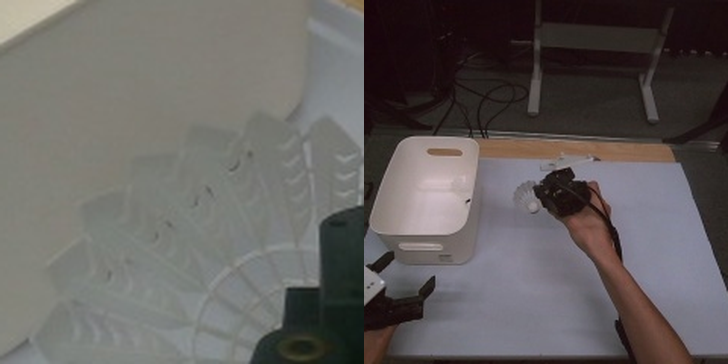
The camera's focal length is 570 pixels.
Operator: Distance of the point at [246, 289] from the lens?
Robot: 16.6 centimeters.
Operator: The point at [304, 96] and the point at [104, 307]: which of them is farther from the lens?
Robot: The point at [304, 96].
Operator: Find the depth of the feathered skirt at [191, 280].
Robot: 16.7 centimeters.
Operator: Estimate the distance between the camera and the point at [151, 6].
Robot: 21.0 centimeters.
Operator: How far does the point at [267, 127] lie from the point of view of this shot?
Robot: 16.7 centimeters.
